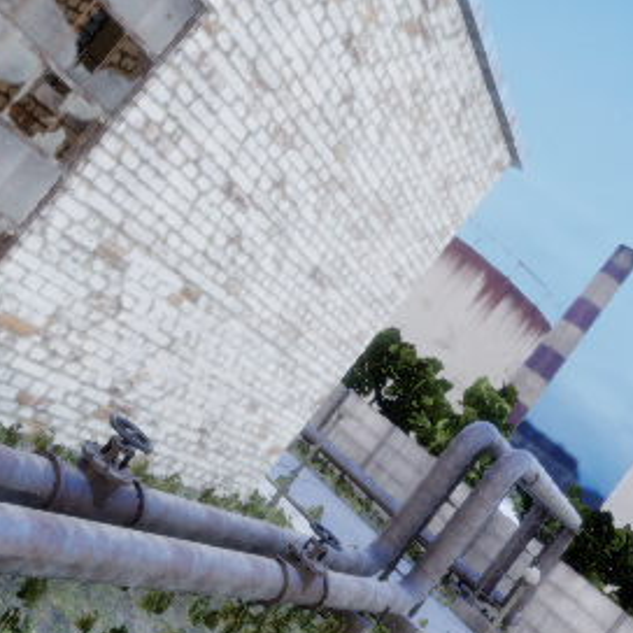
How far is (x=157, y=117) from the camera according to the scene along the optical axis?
34.5 feet

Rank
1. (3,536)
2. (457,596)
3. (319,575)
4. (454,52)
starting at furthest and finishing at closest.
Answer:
(457,596) → (454,52) → (319,575) → (3,536)

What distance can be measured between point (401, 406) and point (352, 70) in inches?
1153

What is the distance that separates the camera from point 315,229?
1484 cm

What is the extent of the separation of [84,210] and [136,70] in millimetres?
2394

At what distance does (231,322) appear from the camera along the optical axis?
1452 cm

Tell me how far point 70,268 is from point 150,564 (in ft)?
15.5

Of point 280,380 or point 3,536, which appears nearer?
point 3,536

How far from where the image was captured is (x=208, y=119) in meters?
11.3

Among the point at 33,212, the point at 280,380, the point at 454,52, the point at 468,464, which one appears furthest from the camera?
the point at 468,464

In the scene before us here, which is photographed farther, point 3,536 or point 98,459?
point 98,459

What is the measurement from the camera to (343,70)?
42.3 ft

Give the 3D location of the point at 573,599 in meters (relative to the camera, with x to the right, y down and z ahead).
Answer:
(9.84, 10.91, 31.46)

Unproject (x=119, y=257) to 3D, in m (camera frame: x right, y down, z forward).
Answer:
(-3.15, -0.97, 11.49)

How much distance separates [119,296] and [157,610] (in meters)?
4.75

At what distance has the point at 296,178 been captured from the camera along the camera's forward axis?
13.6 m

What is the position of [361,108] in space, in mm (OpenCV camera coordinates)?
(792, -3940, 13821)

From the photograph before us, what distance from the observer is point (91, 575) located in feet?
24.5

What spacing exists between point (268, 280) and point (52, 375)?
4.68m

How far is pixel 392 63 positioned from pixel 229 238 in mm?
4496

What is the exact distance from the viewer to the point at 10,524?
6.39 m

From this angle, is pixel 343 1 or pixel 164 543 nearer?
pixel 164 543

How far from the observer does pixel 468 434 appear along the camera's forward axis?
712 inches
